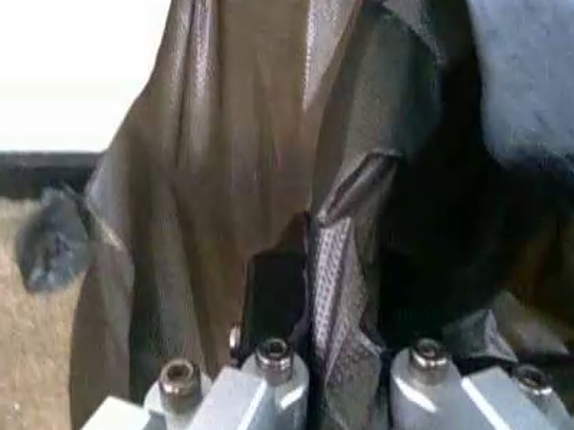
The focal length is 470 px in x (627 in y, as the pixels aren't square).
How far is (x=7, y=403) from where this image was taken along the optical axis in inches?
14.62

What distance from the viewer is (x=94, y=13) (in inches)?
12.96

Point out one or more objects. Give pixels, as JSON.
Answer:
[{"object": "garbage bag", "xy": [255, 140]}]

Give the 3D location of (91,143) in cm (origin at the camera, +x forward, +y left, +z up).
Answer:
(41.7, 17.5, 4.8)

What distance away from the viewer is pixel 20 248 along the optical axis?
0.420 m

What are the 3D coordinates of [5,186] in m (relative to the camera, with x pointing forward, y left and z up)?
(0.423, 0.258, 0.019)

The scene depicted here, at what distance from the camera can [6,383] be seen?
377 mm

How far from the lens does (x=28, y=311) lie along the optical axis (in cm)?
40.4

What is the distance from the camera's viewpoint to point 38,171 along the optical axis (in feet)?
1.377

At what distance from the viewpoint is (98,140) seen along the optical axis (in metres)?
0.415

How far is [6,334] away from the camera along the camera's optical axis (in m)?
0.392
